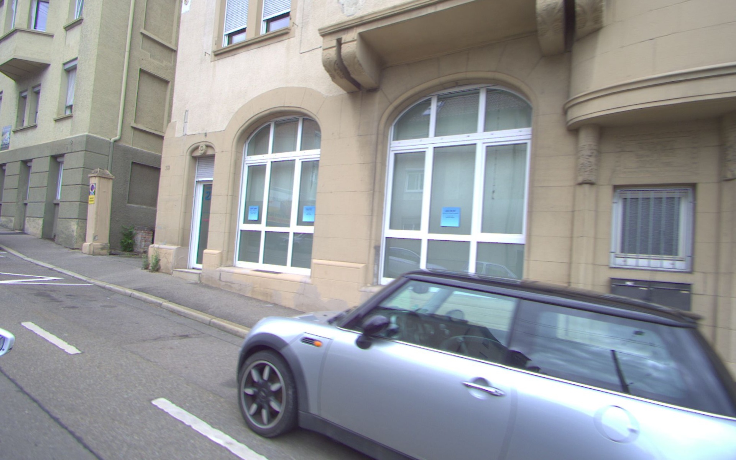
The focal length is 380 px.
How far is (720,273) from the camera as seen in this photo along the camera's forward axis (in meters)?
4.10

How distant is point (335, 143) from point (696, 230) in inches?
211

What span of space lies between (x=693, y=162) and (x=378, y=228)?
421 centimetres

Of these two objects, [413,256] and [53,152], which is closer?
[413,256]

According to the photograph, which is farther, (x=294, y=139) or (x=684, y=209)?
(x=294, y=139)

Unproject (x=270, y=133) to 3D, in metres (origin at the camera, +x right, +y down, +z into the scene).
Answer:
(-2.17, -2.25, 8.27)

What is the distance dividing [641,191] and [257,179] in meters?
7.28

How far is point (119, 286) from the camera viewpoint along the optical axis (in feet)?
24.9

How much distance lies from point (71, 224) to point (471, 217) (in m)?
12.7

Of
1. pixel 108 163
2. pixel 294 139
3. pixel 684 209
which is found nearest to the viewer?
pixel 684 209

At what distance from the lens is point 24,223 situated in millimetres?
14886

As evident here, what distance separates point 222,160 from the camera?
856 centimetres

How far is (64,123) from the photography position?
13.0 meters

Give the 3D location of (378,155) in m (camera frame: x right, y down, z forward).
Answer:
(0.16, -1.40, 6.48)

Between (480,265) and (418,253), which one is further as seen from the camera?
(418,253)

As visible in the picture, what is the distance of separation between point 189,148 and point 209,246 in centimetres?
250

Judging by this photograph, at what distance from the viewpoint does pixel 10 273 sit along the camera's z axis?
784 cm

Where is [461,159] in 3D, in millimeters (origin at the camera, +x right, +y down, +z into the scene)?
(1530, -1300, 6300)

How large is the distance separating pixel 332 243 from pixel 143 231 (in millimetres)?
9375

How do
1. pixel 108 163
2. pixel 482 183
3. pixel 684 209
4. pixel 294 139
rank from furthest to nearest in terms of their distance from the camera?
pixel 108 163
pixel 294 139
pixel 482 183
pixel 684 209

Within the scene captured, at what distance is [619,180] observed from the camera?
4.65 meters

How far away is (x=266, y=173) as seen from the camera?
339 inches

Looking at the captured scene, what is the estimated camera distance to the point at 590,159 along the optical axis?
4.69 metres
